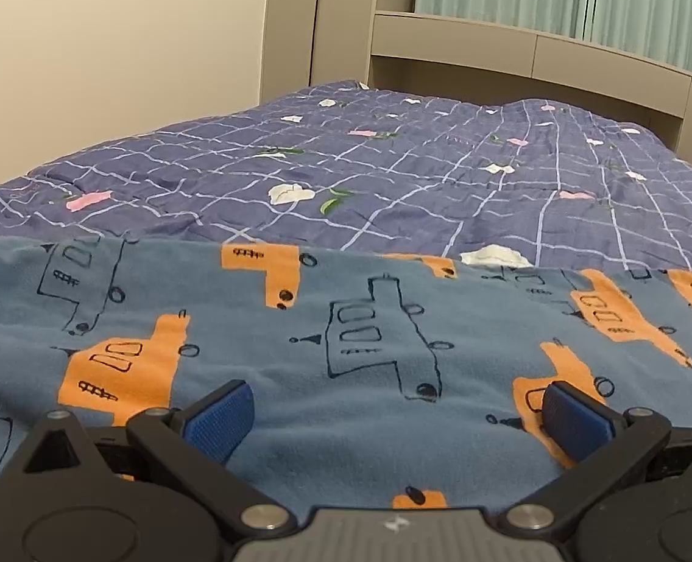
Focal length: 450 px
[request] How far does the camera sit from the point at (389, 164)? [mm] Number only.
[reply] 521
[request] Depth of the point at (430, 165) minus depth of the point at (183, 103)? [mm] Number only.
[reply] -1085
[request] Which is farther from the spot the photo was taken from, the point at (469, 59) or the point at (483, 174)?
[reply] point at (469, 59)
